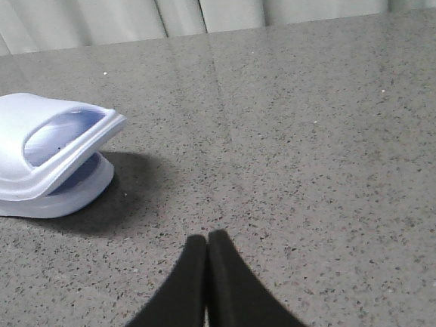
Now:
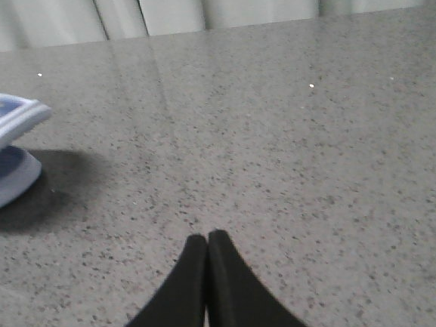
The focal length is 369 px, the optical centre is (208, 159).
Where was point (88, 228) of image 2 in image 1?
[161, 235]
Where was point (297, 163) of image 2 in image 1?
[371, 178]
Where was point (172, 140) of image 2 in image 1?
[237, 146]
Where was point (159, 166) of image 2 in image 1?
[225, 174]
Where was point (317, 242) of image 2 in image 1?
[396, 267]
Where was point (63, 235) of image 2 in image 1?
[138, 241]
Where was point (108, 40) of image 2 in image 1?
[168, 37]
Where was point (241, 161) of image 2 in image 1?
[310, 173]
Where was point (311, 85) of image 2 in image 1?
[383, 90]
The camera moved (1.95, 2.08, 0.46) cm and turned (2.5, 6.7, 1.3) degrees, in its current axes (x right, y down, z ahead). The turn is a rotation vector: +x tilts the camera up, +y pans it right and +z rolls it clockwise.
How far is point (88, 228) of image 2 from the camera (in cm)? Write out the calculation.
Match in image 1: (161, 235)
Lens distortion: small
Corrected for the turn = (161, 235) rotated by (-2.5, -6.7, -1.3) degrees = (118, 255)
Shift in x = 118 − 88 = 30 px
Pixels from centre = 118 − 208 = -90 px
Depth = (focal length × move right − pixels from centre × move ahead) ÷ shift = (369 × 1.95 − (-90) × 0.46) ÷ 30 = (719.55 − (-41.4)) ÷ 30 = 760.95 ÷ 30 = 25.4 cm
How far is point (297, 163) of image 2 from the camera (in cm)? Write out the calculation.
Match in image 1: (371, 178)
Lens distortion: small
Corrected for the turn = (371, 178) rotated by (-2.5, -6.7, -1.3) degrees = (323, 190)
Shift in y = 190 − 163 = 27 px
Pixels from centre = 190 − 159 = 31 px
Depth = (focal length × move down − pixels from centre × move ahead) ÷ shift = (369 × 2.08 − 31 × 0.46) ÷ 27 = (767.52 − 14.26) ÷ 27 = 753.26 ÷ 27 = 27.9 cm
